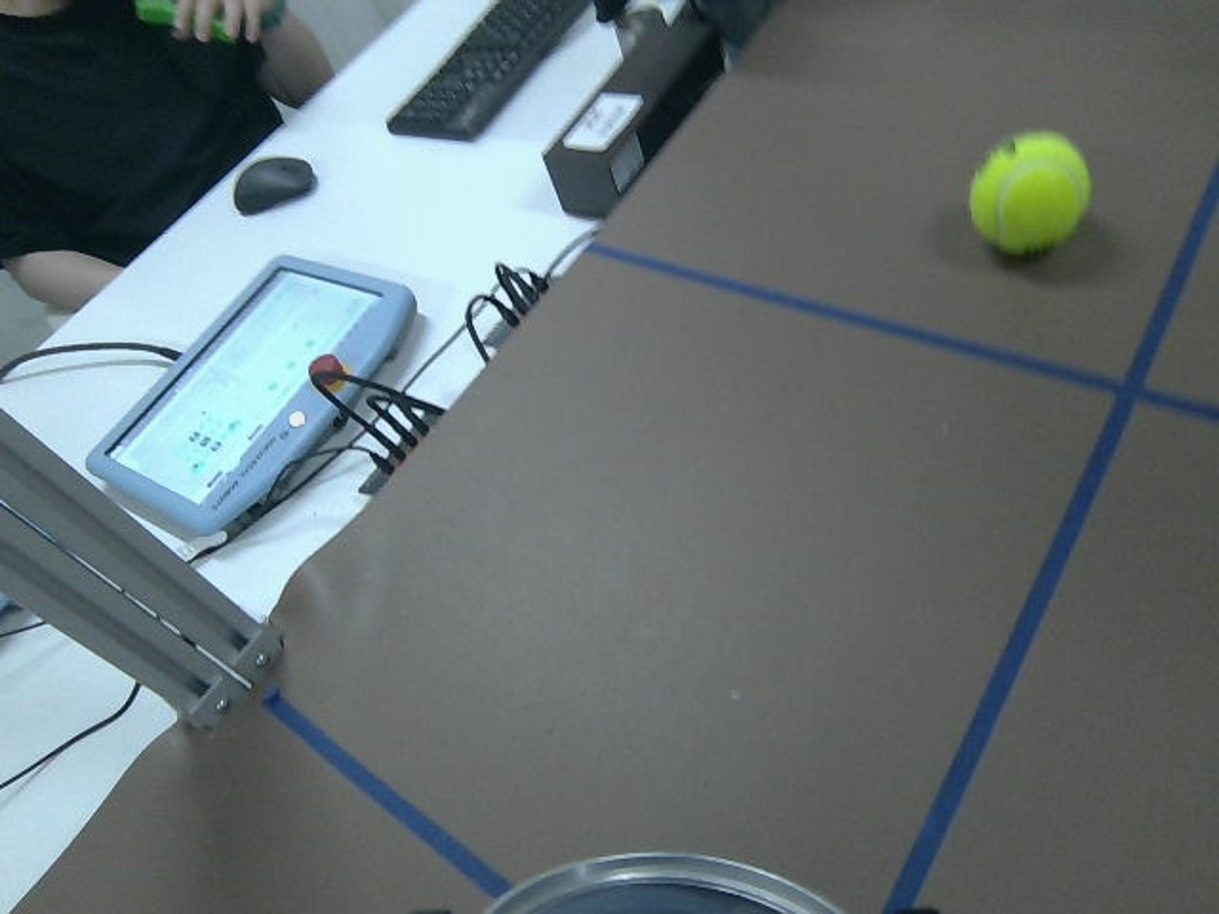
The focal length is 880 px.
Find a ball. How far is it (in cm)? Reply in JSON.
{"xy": [1031, 191], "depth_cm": 53.6}
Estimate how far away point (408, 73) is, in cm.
120.2
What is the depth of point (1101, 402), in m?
0.50
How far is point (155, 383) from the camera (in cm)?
94.1
